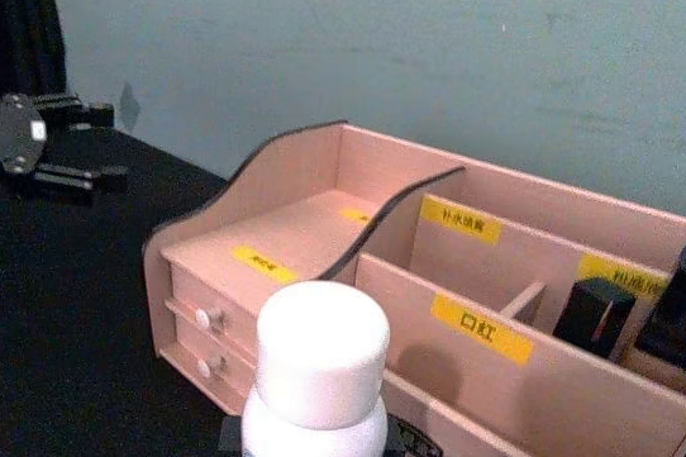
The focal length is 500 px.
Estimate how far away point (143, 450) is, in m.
0.28
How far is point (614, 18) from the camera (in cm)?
31.6
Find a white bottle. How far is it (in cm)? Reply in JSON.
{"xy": [315, 415], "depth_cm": 12.1}
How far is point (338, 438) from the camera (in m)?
0.13
